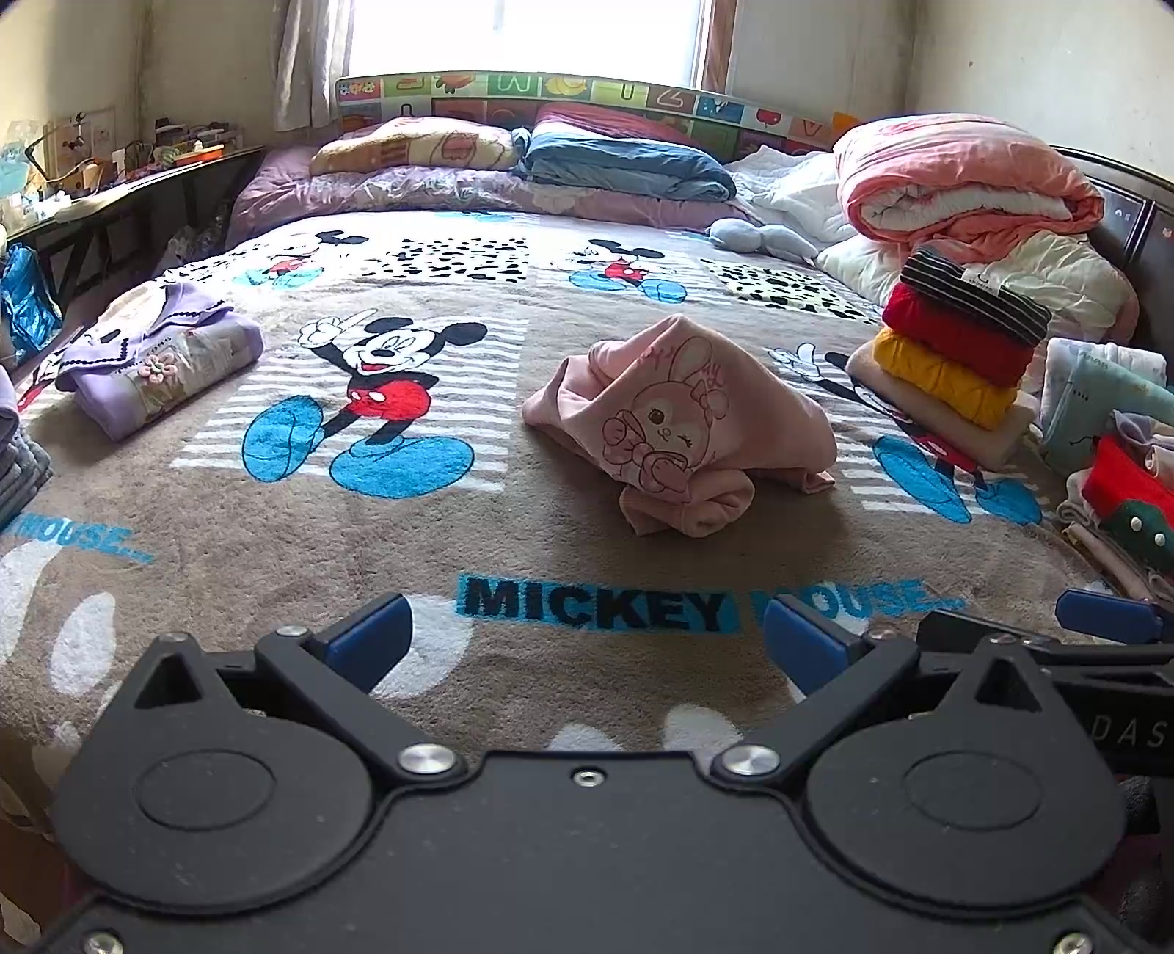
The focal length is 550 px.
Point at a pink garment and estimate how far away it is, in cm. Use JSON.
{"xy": [670, 409], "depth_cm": 33.0}
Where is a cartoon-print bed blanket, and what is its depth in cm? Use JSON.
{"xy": [373, 459], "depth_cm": 41.1}
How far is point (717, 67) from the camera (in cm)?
145.6
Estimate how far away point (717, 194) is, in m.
1.296
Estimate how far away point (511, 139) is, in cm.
130.6
